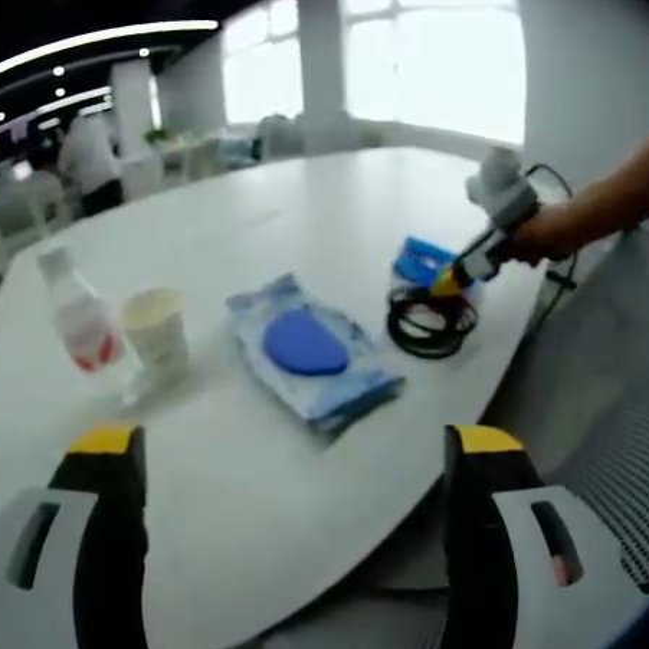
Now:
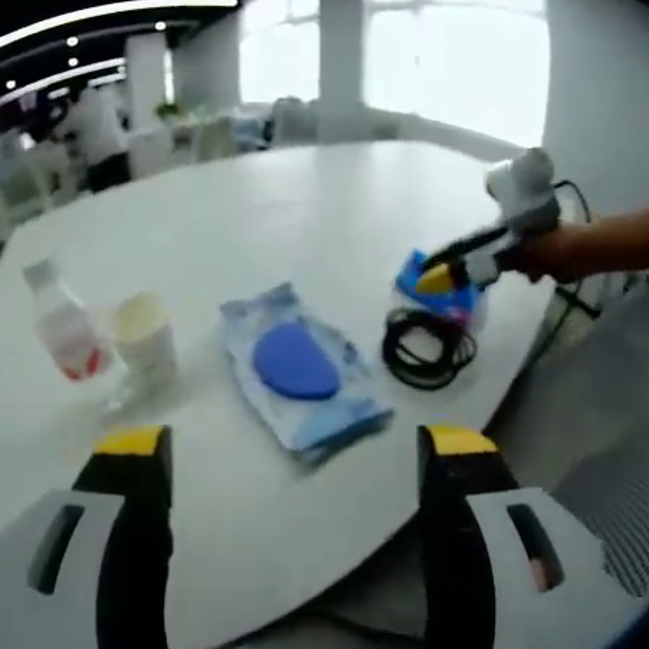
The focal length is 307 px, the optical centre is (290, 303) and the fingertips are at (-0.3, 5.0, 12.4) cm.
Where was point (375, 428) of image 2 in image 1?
[389, 396]
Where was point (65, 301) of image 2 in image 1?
[80, 292]
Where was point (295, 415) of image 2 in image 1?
[309, 389]
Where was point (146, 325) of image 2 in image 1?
[158, 314]
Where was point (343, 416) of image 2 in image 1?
[356, 387]
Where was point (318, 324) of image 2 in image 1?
[323, 309]
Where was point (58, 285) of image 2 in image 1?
[73, 276]
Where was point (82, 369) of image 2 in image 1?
[95, 357]
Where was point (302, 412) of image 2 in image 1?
[316, 386]
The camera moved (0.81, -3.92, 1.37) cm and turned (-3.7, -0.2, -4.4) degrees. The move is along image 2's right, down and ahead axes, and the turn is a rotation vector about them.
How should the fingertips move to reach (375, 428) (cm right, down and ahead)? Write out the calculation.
Same point in image 1: (389, 396)
Lens distortion: too large to triangulate
Depth ≈ 26.8 cm
Right of the camera ≈ 8.2 cm
Down from the camera ≈ 12.0 cm
Offset = (right, down, depth) − fingertips = (8.2, 12.0, 26.8) − (-0.3, 5.0, 12.4) = (8.5, 7.0, 14.4) cm
Between the fingers? no
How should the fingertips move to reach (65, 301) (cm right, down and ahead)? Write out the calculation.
Same point in image 1: (80, 292)
Lens distortion: too large to triangulate
Depth ≈ 20.0 cm
Right of the camera ≈ -18.3 cm
Down from the camera ≈ -0.2 cm
Offset = (right, down, depth) − fingertips = (-18.3, -0.2, 20.0) − (-0.3, 5.0, 12.4) = (-18.0, -5.2, 7.6) cm
Between the fingers? no
